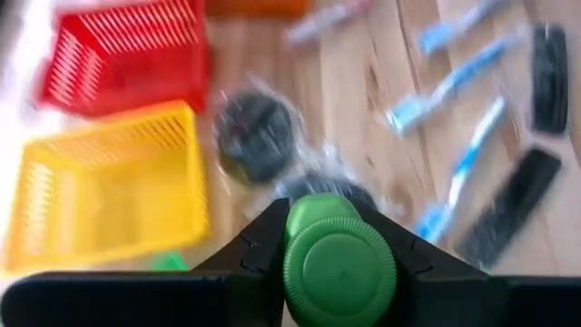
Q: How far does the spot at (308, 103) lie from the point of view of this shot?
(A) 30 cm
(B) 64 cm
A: A
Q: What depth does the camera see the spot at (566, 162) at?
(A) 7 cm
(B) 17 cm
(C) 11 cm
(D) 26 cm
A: D
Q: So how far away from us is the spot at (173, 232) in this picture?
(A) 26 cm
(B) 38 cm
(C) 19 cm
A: A
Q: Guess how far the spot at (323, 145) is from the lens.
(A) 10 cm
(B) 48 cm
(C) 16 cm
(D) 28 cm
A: D
